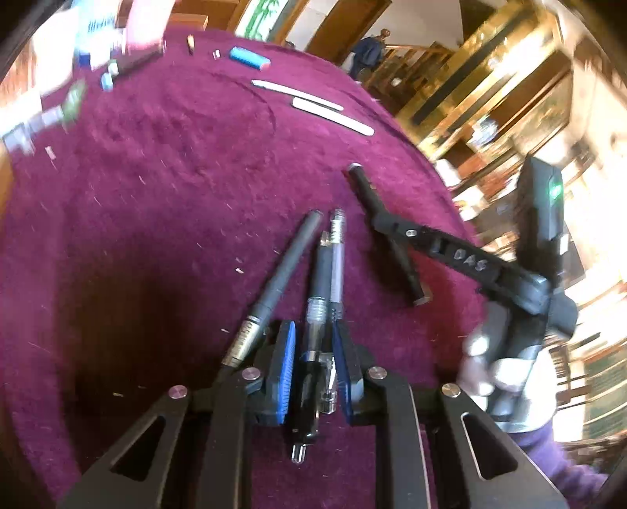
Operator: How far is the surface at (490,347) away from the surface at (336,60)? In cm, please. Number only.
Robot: 536.0
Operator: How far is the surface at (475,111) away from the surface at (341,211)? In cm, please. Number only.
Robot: 225.7
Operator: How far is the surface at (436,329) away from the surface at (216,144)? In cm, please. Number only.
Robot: 24.2
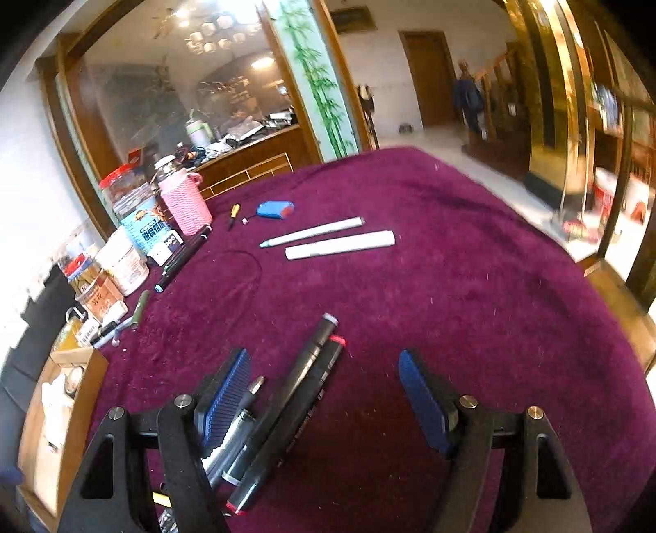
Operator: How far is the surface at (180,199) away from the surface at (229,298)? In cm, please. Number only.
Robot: 30.4
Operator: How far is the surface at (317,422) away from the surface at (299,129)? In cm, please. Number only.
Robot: 116.5
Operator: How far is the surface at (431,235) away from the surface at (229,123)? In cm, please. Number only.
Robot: 125.0
